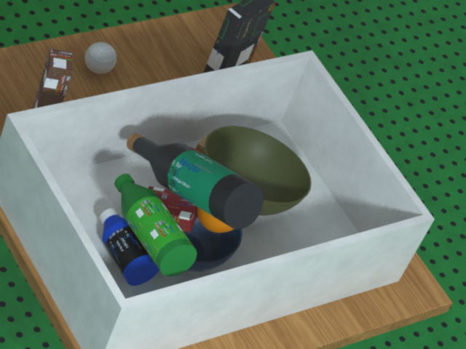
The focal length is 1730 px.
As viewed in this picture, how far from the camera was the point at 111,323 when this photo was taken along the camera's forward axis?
2582 mm

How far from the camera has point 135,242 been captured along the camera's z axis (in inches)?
109.48

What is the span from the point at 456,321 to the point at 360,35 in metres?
0.992

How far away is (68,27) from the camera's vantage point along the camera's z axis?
4550 millimetres

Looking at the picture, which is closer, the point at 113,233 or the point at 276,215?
the point at 113,233

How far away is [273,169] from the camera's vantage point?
2.987 metres

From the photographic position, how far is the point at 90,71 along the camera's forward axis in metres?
3.100

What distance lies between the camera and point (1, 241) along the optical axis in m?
4.010

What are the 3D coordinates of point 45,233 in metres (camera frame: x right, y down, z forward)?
(-0.294, 0.093, 2.711)

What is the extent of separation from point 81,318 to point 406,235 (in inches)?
22.24

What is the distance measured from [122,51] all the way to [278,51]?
1604 millimetres

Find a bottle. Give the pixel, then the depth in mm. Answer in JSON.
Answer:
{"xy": [155, 227], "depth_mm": 2668}

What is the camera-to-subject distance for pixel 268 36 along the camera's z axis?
4754mm

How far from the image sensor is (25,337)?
384.9cm

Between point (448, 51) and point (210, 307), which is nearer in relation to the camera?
point (210, 307)

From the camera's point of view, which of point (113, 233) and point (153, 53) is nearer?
point (113, 233)

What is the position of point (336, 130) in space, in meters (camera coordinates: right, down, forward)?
(0.181, -0.077, 3.014)

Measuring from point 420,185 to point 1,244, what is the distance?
3.832ft
